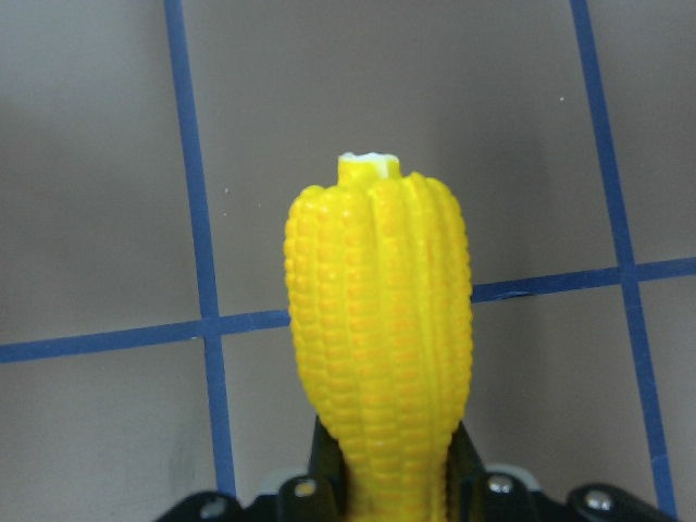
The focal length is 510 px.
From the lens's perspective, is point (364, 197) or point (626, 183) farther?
point (626, 183)

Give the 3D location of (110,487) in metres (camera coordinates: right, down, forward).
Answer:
(-0.127, 0.120, 0.268)

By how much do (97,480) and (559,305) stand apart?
268 millimetres

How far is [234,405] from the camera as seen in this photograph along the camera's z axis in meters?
0.272

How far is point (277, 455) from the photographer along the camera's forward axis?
271mm

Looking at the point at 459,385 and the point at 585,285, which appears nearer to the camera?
the point at 459,385

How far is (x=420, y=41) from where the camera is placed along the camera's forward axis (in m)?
0.290

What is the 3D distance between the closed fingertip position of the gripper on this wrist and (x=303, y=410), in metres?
0.120

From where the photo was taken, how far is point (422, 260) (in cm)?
12.8

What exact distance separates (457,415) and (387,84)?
0.680 ft

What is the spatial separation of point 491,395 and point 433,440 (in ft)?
0.505

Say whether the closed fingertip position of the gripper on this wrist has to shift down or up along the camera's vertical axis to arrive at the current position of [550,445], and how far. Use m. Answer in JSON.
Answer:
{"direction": "down", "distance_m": 0.042}

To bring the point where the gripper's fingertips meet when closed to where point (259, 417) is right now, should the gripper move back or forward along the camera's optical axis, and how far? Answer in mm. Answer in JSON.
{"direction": "forward", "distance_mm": 112}

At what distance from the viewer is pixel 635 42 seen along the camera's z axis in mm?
292

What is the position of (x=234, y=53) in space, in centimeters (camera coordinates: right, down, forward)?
(-6.6, -11.9, 28.8)

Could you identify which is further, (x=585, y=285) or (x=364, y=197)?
(x=585, y=285)

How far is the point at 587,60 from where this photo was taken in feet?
0.953

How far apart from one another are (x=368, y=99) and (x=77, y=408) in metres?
0.233

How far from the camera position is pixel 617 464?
27.4 cm

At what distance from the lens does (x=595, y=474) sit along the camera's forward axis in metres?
0.273

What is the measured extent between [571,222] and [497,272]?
2.00 inches

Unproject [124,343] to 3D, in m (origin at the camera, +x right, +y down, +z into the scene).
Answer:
(-0.122, 0.044, 0.274)

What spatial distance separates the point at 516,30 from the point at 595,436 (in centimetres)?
23.3

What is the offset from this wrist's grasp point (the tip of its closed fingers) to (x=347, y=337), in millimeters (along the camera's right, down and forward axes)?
(-13, -39, -33)

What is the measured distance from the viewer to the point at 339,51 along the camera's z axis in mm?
289
